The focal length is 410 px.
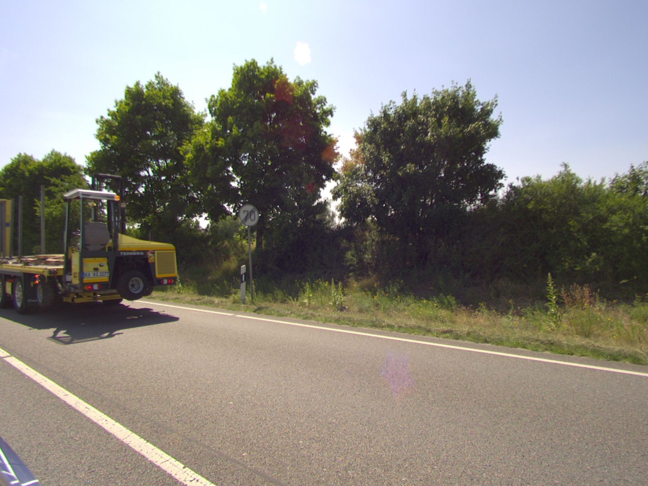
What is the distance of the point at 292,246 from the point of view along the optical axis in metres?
15.7

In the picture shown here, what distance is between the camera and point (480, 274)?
11763 millimetres

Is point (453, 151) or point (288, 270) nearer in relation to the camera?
point (453, 151)

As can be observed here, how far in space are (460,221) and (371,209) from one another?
3348 mm

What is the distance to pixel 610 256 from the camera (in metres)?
10.0

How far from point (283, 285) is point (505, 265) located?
7.23 metres

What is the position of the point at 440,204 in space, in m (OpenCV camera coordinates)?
(4.25, -1.37, 14.98)

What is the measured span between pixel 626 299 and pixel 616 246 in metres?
1.26

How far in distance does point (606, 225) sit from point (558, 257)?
1.26m

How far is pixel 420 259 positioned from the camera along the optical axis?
13.3m

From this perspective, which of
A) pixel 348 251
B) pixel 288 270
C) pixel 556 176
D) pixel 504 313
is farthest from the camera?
pixel 288 270

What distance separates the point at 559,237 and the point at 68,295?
11335mm

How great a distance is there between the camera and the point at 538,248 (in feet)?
34.7

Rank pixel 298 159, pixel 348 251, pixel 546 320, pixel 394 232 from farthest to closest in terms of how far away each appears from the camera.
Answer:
pixel 298 159 > pixel 348 251 > pixel 394 232 > pixel 546 320

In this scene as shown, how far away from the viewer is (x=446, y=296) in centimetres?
1122

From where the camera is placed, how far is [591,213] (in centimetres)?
1014

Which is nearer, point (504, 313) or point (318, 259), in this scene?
point (504, 313)

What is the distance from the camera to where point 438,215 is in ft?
40.5

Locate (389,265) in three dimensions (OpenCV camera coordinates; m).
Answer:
(2.12, 0.71, 13.37)

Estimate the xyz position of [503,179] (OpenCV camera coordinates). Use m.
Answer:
(5.79, -2.02, 13.29)

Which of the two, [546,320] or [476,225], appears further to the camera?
[476,225]

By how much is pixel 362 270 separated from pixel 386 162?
3.61m

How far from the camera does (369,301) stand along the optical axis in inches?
414
